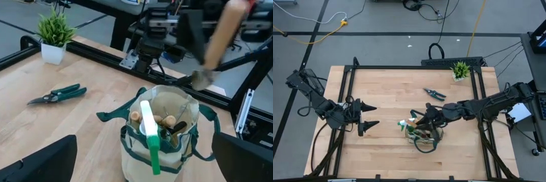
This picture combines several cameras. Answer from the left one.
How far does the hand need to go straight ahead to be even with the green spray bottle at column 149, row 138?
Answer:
4.6 in
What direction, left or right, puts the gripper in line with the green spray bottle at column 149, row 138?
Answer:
right
